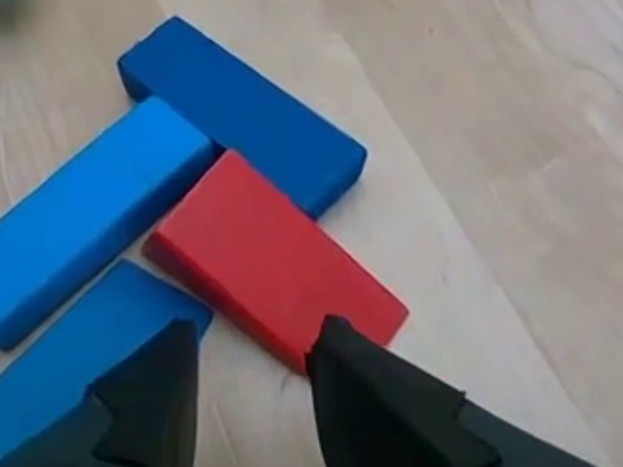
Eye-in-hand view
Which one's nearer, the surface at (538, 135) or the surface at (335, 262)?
That would be the surface at (335, 262).
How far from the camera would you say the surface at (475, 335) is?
It's roughly 156 mm from the lens.
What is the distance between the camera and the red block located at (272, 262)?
About 143 mm from the camera.
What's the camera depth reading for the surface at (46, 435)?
It's roughly 60 mm from the lens.
